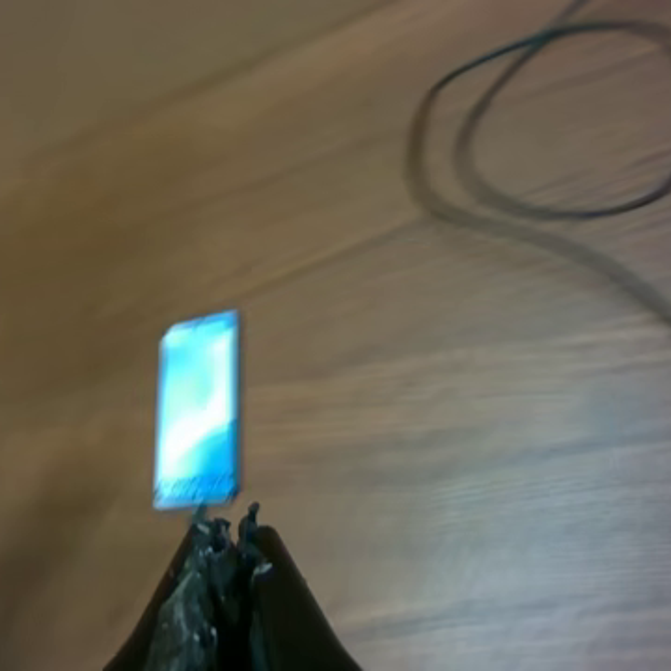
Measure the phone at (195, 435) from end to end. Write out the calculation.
Physical size: about 16.3 cm
Edge pixels: (195, 319), (195, 506)
Size in the image = 506 - 319 = 187 px
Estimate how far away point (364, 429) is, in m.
0.44
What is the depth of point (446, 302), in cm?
44.4
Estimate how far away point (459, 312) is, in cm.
43.7
